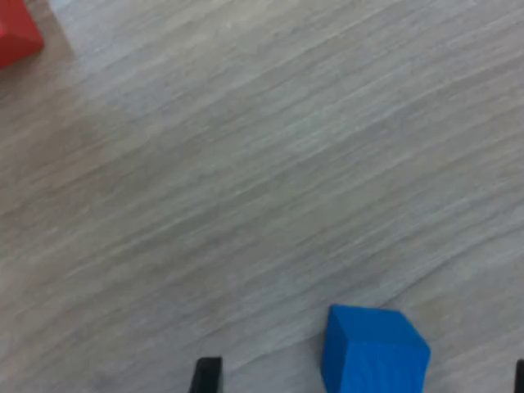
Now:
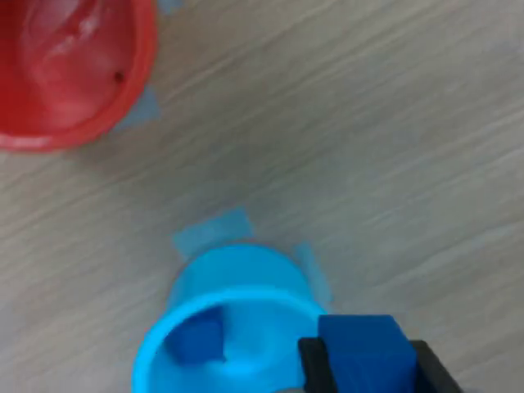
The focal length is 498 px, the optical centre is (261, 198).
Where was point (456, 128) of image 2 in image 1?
out of view
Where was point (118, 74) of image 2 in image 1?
out of view
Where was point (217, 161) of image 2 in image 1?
out of view
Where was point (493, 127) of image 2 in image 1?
out of view
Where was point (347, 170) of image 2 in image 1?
out of view
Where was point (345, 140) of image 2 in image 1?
out of view
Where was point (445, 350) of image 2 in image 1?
out of view
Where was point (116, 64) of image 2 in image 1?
out of view
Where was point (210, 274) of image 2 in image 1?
out of view
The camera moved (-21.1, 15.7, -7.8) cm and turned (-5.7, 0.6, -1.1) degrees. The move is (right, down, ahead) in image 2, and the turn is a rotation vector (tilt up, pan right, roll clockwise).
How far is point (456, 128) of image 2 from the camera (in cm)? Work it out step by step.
Same point in image 1: out of view, so can't triangulate
Depth ≈ 27.3 cm
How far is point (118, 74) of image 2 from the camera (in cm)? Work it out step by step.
Same point in image 1: out of view, so can't triangulate
Depth ≈ 24.6 cm
